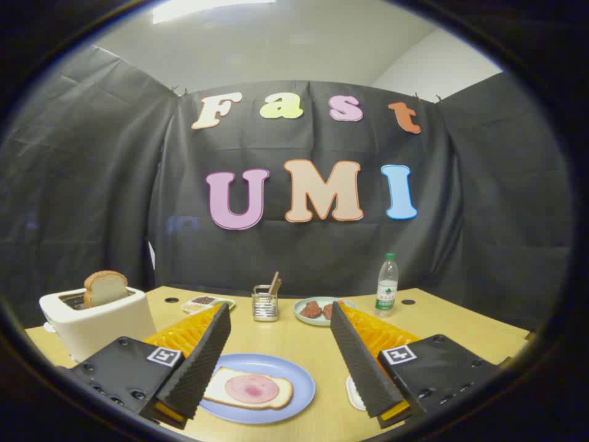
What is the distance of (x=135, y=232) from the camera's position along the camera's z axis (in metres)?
0.737

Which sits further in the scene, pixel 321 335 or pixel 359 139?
pixel 359 139

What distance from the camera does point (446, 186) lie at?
0.875 meters

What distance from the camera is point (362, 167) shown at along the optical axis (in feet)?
3.079

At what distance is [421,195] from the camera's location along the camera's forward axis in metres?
0.911

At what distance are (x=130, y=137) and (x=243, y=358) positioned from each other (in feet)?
3.831

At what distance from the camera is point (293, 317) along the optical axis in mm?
559

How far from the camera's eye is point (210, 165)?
91.7 centimetres

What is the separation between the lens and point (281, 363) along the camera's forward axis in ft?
0.919

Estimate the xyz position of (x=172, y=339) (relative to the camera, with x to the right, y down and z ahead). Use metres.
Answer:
(-0.066, 0.074, 0.076)

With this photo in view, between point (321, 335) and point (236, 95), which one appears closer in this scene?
point (321, 335)

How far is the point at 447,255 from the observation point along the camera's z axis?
0.852 m

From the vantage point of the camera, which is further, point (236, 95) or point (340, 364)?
point (236, 95)

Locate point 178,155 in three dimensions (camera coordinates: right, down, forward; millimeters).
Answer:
(-622, -415, 907)

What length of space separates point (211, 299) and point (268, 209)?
502mm

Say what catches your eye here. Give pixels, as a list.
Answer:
- ham slice (251, 388)

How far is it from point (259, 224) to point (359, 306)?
572 millimetres

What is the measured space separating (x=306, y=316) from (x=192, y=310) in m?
0.366
